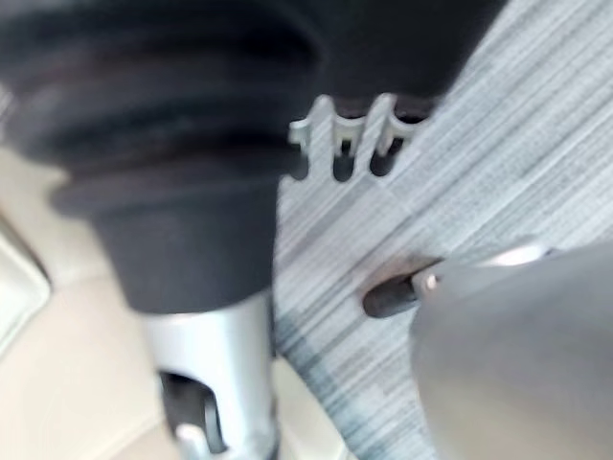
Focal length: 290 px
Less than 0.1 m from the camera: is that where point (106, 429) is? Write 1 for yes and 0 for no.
0
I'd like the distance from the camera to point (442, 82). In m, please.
0.084 m
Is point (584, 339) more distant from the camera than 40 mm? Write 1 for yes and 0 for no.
1
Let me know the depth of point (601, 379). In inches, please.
3.7 in
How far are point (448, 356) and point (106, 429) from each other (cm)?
30.9 cm
